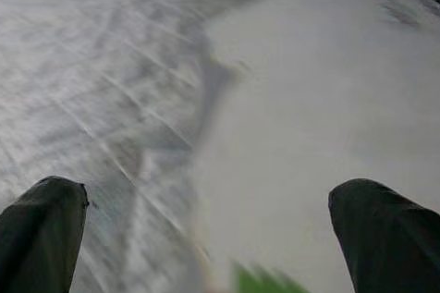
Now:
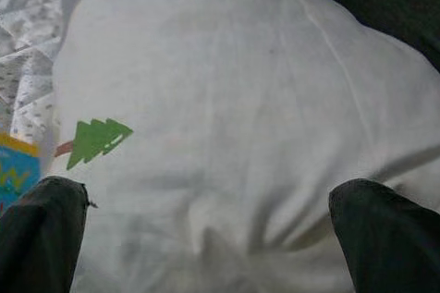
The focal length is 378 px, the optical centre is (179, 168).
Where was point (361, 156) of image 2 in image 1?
out of view
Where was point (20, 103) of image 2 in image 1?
[144, 186]
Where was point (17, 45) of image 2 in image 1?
[143, 117]
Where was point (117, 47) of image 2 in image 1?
[286, 161]
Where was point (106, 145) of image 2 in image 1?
out of view
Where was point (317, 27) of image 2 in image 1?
out of view
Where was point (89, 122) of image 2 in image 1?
[253, 270]
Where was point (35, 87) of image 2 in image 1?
[160, 166]
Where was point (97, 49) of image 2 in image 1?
[256, 158]
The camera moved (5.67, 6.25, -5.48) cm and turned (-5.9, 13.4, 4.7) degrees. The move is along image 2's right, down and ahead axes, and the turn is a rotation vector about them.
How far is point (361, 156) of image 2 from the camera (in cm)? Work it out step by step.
Match in image 1: out of view, so can't triangulate
Estimated depth ≈ 21.0 cm
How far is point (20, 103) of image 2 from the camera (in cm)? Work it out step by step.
Match in image 1: (144, 186)
Lens distortion: small
Corrected for the turn = (144, 186) rotated by (5.9, -13.4, -4.7) degrees = (51, 154)
Shift in y = 154 − 103 = 51 px
Pixels from centre = 154 − 168 = -14 px
Depth = (focal length × move down − pixels from centre × move ahead) / shift = (378 × 6.25 − (-14) × (-5.48)) / 51 = (2362.5 − 76.72) / 51 = 2285.78 / 51 = 44.8 cm
